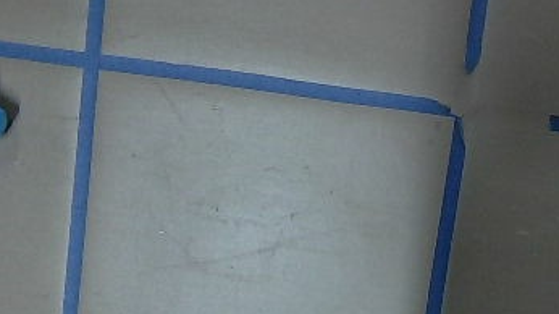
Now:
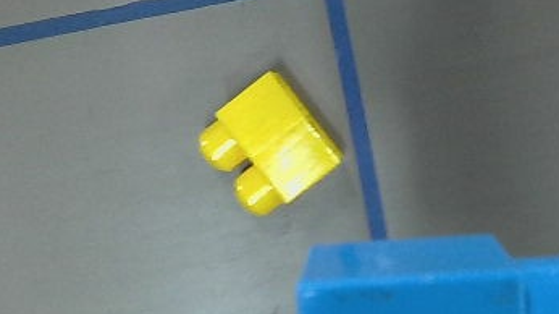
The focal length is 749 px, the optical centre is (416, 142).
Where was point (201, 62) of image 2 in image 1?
out of view
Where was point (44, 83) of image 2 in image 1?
out of view
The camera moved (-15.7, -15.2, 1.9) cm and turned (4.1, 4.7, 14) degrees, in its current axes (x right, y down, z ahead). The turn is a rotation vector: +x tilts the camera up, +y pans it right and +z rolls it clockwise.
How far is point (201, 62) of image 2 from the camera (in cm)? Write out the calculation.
Same point in image 1: out of view, so can't triangulate
Estimated depth ≈ 43.1 cm
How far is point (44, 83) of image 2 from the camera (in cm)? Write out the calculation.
Same point in image 1: out of view, so can't triangulate
Estimated depth ≈ 42.2 cm
